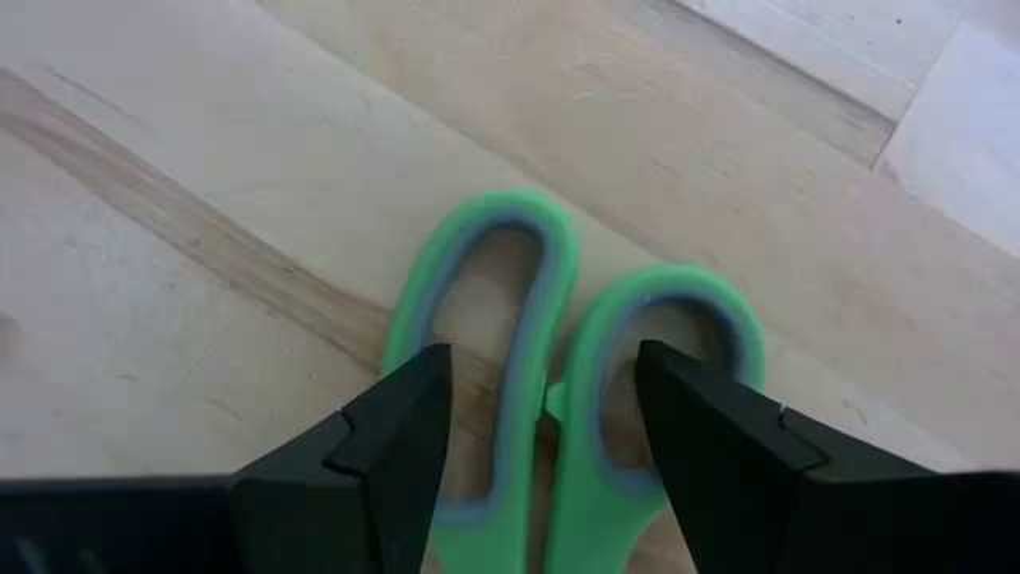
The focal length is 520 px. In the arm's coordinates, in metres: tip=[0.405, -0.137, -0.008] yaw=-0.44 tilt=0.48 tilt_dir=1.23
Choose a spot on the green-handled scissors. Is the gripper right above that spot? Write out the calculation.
Green-handled scissors: pixel (608, 495)
Where the gripper would land: (557, 372)
Error right in the picture ≈ 0.008 m
Error up in the picture ≈ -0.023 m
Picture right, in the arm's axes = (cos(yaw), sin(yaw)) = (cos(-0.44), sin(-0.44)) = (0.905, -0.426)
Picture up, in the arm's axes = (-sin(yaw), cos(yaw)) = (0.426, 0.905)
Move = error right × picture right + error up × picture up = 0.008 × (0.905, -0.426) + (-0.023) × (0.426, 0.905) = (-0.003, -0.024) m
Target = tip + move = (0.405, -0.137) + (-0.003, -0.024) = (0.402, -0.161) m
Distance to move = √((-0.003)² + (-0.024)²) = 0.024 m
Lined up (within 0.02 m)? 0.024 ≥ 0.02, so no
